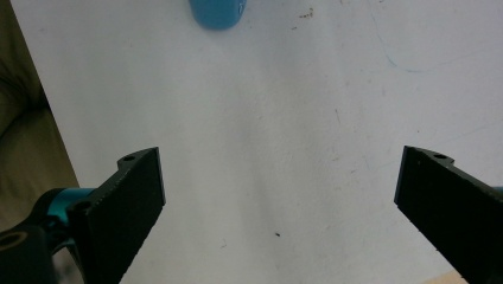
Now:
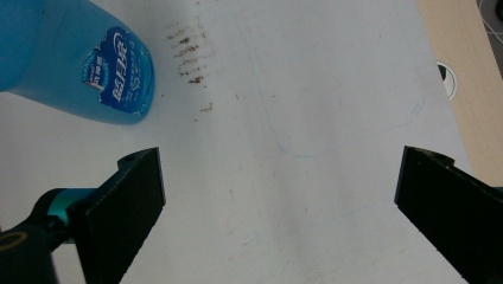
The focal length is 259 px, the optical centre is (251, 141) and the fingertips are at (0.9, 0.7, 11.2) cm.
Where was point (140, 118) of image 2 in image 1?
[233, 23]
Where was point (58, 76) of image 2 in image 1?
out of view
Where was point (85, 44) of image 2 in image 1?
out of view
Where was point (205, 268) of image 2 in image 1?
[310, 198]
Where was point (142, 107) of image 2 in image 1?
[240, 5]
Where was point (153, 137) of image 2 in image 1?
[245, 49]
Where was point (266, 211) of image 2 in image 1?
[375, 133]
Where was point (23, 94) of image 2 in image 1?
out of view
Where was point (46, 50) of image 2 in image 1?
out of view
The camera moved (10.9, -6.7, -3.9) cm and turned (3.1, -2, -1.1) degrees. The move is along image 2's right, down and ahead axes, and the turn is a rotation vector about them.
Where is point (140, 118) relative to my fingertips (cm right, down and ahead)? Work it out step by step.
Same point in image 1: (233, 23)
Lens distortion: small
Corrected for the turn = (233, 23) rotated by (-3.1, 2, 1.1) degrees = (244, 39)
Shift in x = 244 - 140 = 104 px
Pixels from centre = 244 - 251 = -7 px
Depth = (focal length * move right - pixels from centre * move ahead) / shift = (259 * 10.9 - (-7) * (-3.9)) / 104 = (2823.1 - 27.3) / 104 = 2795.8 / 104 = 26.9 cm
Right of the camera = (x - centre x) * depth / focal length = (140 - 251) * 26.9 / 259 = -11.5 cm
Down from the camera = (y - centre y) * depth / focal length = (118 - 141) * 26.9 / 259 = -2.4 cm
From the fingertips = (right, down, depth) - fingertips = (-11.5, -2.4, 26.9) - (0.9, 0.7, 11.2) = (-12.4, -3.1, 15.7) cm
Between the fingers? no
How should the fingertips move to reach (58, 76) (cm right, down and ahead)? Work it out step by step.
Same point in image 1: out of view, so can't triangulate
Depth ≈ 14.1 cm
Right of the camera = (x - centre x) * depth / focal length = (58 - 251) * 14.1 / 259 = -10.5 cm
Down from the camera = (y - centre y) * depth / focal length = (76 - 141) * 14.1 / 259 = -3.5 cm
From the fingertips = (right, down, depth) - fingertips = (-10.5, -3.5, 14.1) - (0.9, 0.7, 11.2) = (-11.4, -4.2, 2.9) cm
Between the fingers? no
